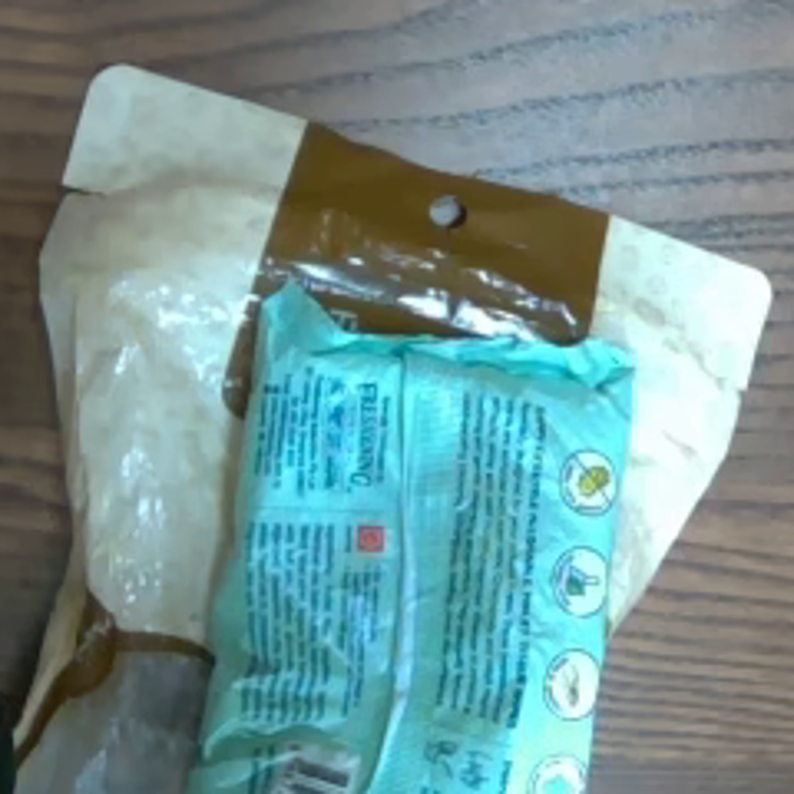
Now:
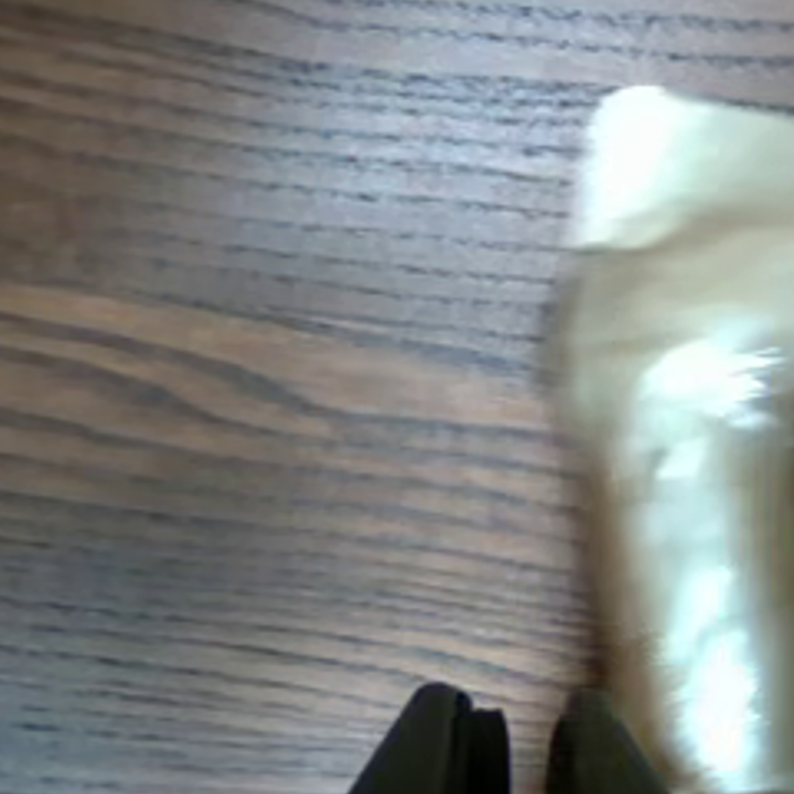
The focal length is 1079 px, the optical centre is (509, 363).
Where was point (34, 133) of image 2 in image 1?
out of view
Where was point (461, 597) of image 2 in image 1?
hidden
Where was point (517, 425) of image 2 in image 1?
hidden
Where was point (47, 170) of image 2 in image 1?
out of view
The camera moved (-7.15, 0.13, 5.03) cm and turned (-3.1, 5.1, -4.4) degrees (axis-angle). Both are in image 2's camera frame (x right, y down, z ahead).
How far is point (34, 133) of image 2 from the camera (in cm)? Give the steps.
Match in image 1: out of view, so can't triangulate
Depth ≈ 15.7 cm
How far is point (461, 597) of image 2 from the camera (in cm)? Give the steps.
Match in image 1: hidden, so can't triangulate
Depth ≈ 18.9 cm
